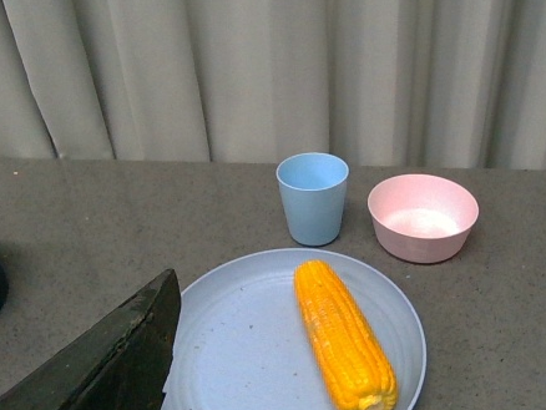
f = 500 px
### How close are the fingertips to the corn seen at column 354, row 367, distance-wise in cm? Answer in JSON.
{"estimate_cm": 28.5}

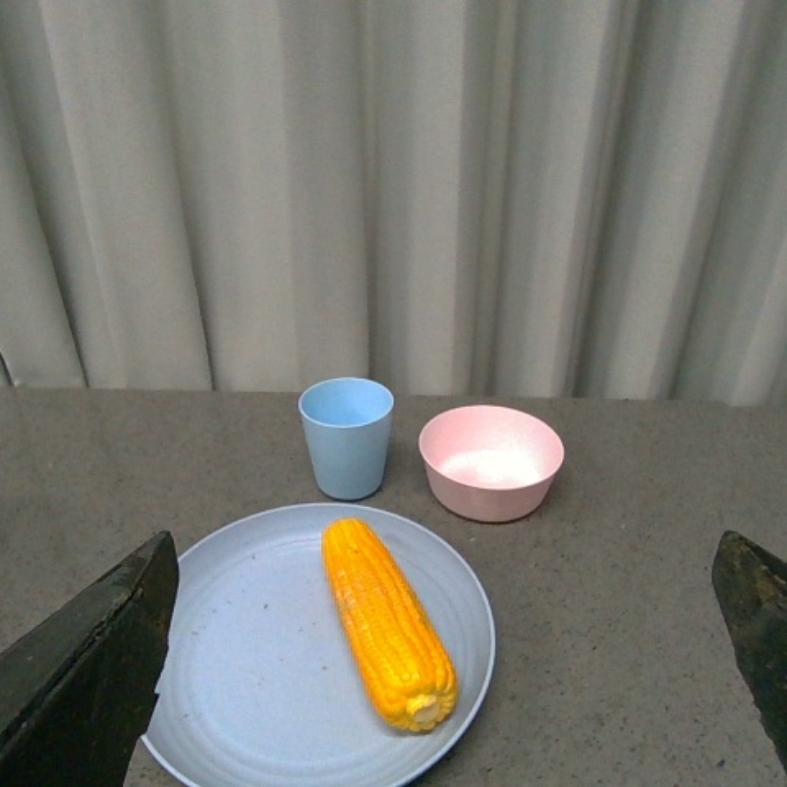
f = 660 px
### How close are the fingertips to the corn seen at column 404, row 663, distance-wise in cm? Answer in JSON.
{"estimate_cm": 28.5}

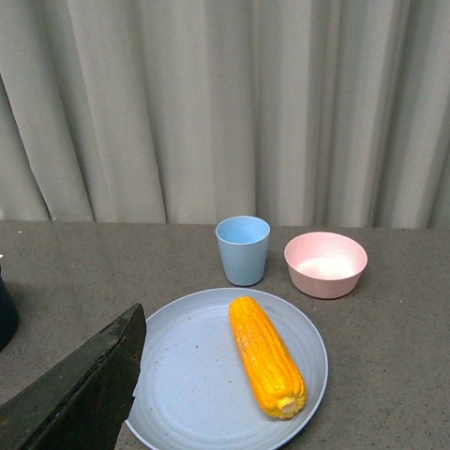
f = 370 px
### How close are the fingertips to the plate seen at column 194, row 397, distance-wise in cm? Answer in JSON.
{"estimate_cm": 33.6}

